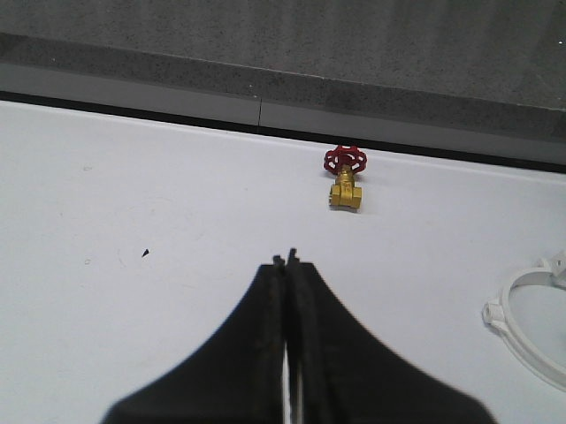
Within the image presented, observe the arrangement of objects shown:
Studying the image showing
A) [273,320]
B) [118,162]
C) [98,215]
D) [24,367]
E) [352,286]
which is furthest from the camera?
[118,162]

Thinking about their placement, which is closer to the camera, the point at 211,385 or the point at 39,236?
the point at 211,385

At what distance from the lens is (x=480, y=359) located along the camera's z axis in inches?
14.70

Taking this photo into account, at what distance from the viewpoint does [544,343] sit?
0.39 meters

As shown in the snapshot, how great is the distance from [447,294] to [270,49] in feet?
1.23

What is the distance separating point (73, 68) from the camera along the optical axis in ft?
1.82

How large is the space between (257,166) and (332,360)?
1.572 ft

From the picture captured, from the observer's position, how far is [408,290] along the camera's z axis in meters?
0.42

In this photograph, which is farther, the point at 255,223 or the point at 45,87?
the point at 45,87

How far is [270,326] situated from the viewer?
8.4 centimetres

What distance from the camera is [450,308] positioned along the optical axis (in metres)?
0.41

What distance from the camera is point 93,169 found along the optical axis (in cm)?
50.6

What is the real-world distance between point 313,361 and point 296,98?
50.8 cm

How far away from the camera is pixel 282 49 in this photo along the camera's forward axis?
22.97 inches

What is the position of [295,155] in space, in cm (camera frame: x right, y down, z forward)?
(1.6, -4.9, 57.2)

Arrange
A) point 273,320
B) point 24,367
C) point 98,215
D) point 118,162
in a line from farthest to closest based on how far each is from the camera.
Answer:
point 118,162
point 98,215
point 24,367
point 273,320

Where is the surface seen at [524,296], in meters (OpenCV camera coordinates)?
(0.238, 0.103, 0.432)

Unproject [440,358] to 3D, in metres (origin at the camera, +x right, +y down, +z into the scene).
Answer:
(0.133, 0.140, 0.369)

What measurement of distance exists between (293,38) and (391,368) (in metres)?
0.61

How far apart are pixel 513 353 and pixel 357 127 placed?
1.053 ft

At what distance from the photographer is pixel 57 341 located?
0.34 meters

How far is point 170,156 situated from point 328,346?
19.40 inches

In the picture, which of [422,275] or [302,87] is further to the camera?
[302,87]
